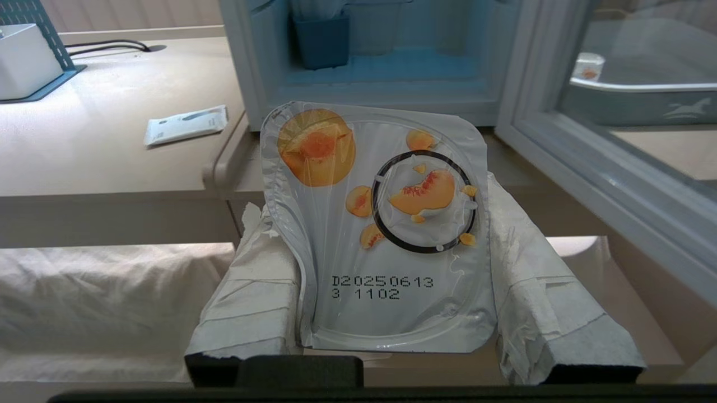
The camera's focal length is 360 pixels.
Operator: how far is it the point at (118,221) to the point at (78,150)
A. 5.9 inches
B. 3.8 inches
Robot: A
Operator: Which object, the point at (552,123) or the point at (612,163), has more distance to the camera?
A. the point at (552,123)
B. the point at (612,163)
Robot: A
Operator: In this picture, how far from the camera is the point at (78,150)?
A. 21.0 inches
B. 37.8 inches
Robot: A
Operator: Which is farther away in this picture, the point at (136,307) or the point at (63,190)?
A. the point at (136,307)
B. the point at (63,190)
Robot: A
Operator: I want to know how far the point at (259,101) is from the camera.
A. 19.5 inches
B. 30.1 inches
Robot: A
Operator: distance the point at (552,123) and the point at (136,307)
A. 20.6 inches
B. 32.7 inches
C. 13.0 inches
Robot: B
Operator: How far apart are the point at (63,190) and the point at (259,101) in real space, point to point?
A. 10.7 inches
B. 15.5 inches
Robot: A
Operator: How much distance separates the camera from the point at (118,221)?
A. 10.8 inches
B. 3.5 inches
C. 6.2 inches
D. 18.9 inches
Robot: D
